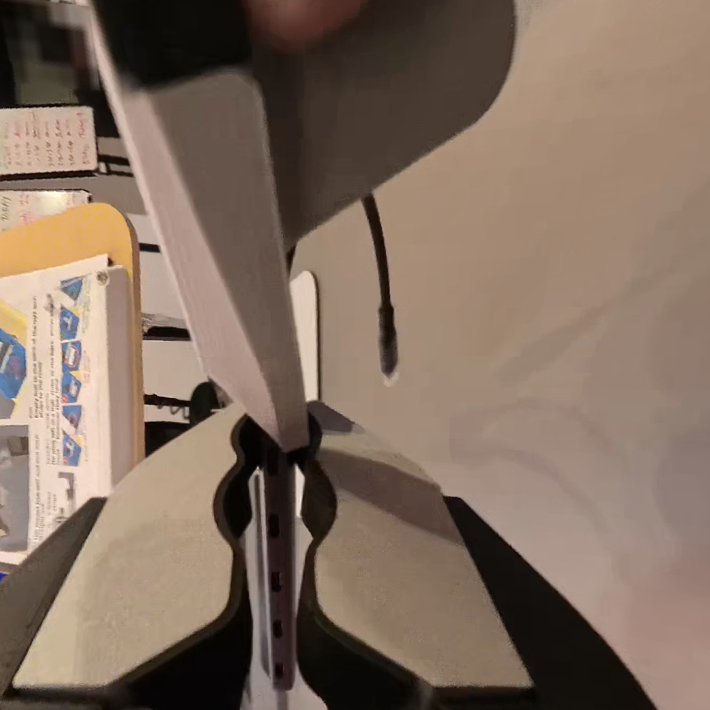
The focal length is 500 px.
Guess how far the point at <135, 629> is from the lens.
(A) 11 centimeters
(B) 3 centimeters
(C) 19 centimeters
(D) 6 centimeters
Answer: D
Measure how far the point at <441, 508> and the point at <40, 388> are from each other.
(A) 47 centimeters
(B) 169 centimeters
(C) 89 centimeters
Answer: A
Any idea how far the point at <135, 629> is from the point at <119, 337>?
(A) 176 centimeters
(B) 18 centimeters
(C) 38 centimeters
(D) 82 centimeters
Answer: C
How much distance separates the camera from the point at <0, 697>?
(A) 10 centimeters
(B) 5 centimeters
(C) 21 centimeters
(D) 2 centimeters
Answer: B
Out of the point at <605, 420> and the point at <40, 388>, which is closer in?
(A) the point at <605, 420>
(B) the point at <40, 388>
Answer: A
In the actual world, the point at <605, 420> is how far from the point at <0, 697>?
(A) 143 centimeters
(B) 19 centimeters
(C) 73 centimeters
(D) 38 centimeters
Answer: B
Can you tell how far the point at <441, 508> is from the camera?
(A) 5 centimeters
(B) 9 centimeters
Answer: B
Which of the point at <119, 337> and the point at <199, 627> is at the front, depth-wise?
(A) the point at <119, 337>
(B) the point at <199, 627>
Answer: B
